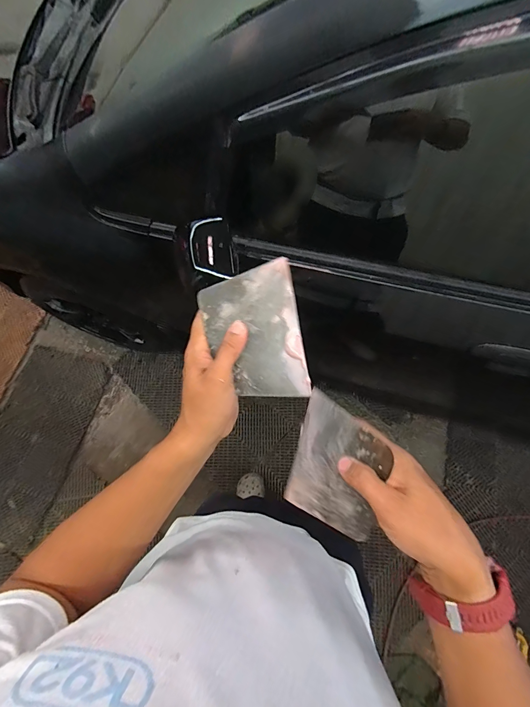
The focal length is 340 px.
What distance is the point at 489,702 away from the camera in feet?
0.83

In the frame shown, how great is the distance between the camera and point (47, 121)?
767 mm

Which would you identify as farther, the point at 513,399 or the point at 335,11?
the point at 513,399

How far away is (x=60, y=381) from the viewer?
5.224ft

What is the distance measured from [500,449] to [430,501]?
1466mm

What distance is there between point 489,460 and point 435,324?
64.9 centimetres

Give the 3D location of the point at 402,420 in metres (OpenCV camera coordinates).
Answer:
(0.614, 0.300, 1.512)

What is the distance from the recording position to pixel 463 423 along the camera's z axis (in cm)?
147.2

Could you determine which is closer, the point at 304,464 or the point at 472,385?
the point at 304,464

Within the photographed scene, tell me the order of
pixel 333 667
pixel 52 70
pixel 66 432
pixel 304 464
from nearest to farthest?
pixel 333 667, pixel 304 464, pixel 52 70, pixel 66 432

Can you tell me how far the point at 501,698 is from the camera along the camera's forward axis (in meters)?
0.25

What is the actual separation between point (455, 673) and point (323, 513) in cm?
15.7

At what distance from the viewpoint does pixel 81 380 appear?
160.2 cm

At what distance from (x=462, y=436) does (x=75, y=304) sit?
66.52 inches

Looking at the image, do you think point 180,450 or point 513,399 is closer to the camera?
point 180,450

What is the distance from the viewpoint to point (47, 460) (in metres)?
1.48

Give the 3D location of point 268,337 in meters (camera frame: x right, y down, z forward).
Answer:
(0.003, -0.017, 0.363)

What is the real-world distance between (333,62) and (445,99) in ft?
2.30

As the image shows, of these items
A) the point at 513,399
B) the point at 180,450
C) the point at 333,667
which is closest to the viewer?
the point at 333,667

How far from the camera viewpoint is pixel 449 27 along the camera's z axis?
0.39 m

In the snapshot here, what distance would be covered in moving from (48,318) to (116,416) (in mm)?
622

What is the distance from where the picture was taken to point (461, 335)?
1.33 m

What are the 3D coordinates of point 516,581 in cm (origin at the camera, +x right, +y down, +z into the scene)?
(93.6, 84.9, 126.1)
